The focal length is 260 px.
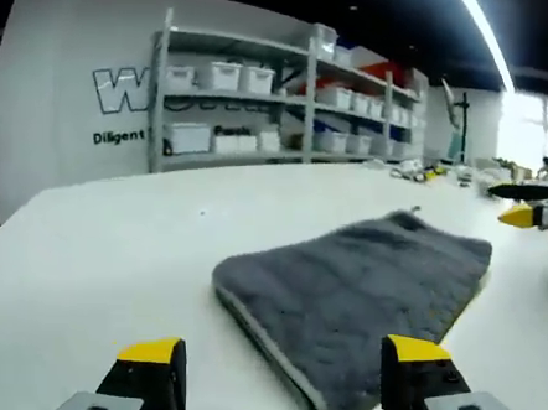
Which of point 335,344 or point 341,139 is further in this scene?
point 341,139

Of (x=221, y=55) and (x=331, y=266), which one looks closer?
(x=331, y=266)

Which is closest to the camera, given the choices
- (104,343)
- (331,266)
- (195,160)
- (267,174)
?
(104,343)

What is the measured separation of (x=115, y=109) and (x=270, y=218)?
7.839 ft

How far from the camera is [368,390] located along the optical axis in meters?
0.119

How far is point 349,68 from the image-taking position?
9.119ft

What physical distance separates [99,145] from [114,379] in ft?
8.634

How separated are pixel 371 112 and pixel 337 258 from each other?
11.459ft

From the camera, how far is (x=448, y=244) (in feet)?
1.005

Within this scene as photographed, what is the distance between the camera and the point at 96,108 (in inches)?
76.34

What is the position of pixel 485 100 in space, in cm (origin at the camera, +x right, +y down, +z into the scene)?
(453.7, -238.5, 400.3)

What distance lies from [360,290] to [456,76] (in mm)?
6060

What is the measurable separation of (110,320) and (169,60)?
106.70 inches

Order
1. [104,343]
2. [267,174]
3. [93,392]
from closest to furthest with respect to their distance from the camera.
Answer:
[93,392], [104,343], [267,174]

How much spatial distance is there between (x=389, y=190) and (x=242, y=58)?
2.537 m

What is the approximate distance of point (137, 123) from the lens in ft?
7.327

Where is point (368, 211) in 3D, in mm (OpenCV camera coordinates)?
(206, 12, 548)

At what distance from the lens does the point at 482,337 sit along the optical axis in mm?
161

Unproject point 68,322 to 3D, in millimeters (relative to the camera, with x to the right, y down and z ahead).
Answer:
(-186, 101, 165)

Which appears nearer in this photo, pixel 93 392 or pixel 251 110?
pixel 93 392

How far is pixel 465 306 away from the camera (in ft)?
0.671

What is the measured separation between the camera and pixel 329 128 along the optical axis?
12.108 feet

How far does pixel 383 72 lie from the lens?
4.111 m
